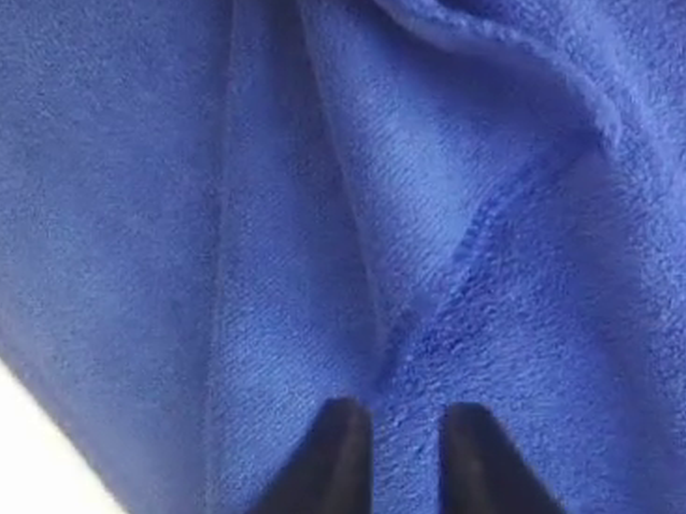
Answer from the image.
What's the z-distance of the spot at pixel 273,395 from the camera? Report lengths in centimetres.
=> approximately 21.5cm
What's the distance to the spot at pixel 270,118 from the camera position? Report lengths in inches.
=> approximately 8.3in
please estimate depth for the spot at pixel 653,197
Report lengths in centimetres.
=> approximately 19.6cm
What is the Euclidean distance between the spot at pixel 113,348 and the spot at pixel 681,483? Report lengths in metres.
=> approximately 0.135m
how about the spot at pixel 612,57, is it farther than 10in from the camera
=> nope
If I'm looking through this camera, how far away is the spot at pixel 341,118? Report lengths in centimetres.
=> approximately 19.4cm
